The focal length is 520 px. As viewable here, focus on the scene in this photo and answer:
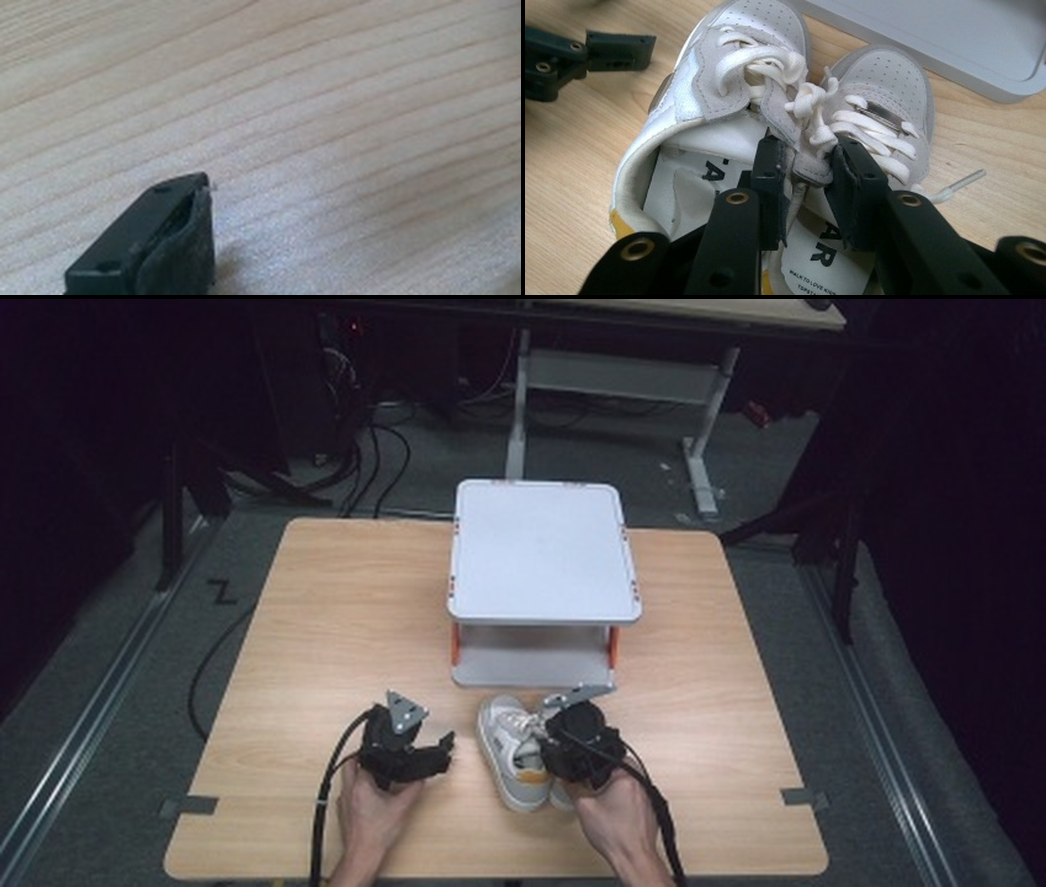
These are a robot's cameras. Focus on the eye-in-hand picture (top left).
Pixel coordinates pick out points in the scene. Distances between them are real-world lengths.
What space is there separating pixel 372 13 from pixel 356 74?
2.2cm

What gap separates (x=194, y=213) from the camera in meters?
0.086

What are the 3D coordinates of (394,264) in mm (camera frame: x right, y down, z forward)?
(27, 24, 102)

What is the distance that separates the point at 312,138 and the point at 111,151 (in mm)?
46

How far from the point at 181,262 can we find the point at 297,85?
0.063 m

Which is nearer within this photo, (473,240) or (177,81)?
(473,240)

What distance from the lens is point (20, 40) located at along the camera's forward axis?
147 mm

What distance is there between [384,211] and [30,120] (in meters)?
0.086

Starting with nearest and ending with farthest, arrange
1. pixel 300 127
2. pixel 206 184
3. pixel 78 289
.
1. pixel 78 289
2. pixel 206 184
3. pixel 300 127

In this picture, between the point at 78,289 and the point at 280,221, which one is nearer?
the point at 78,289

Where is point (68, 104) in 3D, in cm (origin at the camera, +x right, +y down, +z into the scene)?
(-4.5, -1.0, 13.3)

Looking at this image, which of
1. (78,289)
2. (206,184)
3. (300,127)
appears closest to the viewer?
(78,289)

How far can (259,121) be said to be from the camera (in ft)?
0.410

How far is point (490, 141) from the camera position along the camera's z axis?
0.115 m

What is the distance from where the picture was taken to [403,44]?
0.439 ft

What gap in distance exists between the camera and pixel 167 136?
12.5cm

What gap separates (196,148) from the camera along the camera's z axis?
123 millimetres

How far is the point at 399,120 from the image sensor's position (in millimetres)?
121

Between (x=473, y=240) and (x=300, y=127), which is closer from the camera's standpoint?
(x=473, y=240)

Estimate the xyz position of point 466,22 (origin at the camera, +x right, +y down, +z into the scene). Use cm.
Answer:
(5.5, -3.3, 13.6)

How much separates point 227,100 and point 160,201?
0.048 metres

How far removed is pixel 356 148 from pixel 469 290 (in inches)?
1.57

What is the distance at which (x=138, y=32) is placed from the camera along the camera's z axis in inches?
5.69
